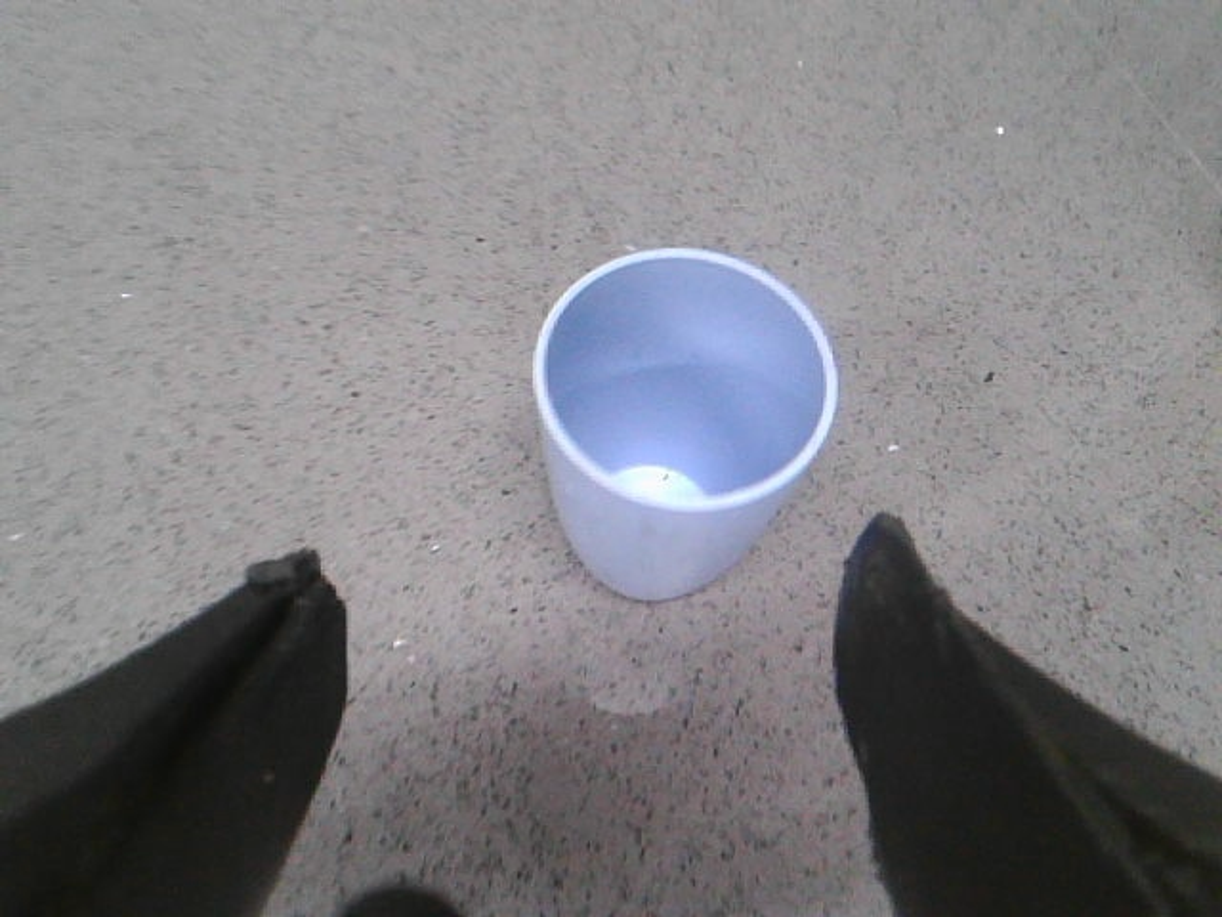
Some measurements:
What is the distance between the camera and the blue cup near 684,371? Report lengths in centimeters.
around 29.8 centimeters
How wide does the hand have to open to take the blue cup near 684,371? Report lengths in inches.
around 2.9 inches
